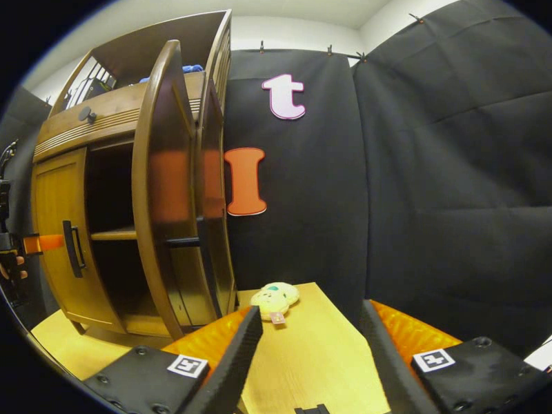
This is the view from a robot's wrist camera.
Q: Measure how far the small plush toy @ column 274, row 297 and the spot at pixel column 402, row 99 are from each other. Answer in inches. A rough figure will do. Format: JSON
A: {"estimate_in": 40}
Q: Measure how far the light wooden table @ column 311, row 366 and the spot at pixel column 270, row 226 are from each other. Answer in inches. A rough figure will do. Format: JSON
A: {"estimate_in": 26}
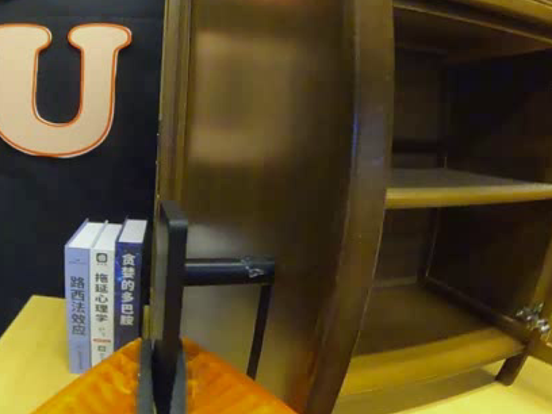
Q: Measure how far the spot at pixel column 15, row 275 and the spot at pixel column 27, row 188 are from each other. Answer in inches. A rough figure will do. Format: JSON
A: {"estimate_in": 9}
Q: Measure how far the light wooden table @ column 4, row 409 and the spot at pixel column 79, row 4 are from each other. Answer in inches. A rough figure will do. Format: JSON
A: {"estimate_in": 33}
